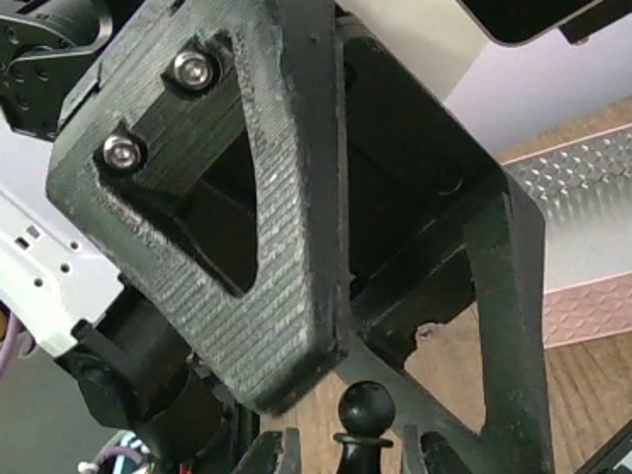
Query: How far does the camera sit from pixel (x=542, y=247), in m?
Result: roughly 0.150 m
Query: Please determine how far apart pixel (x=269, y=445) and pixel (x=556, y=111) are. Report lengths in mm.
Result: roughly 719 mm
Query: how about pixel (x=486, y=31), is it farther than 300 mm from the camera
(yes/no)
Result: no
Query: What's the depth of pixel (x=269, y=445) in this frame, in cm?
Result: roughly 8.4 cm
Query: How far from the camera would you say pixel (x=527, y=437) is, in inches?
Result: roughly 4.4 in
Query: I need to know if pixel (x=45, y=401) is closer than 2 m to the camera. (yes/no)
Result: yes
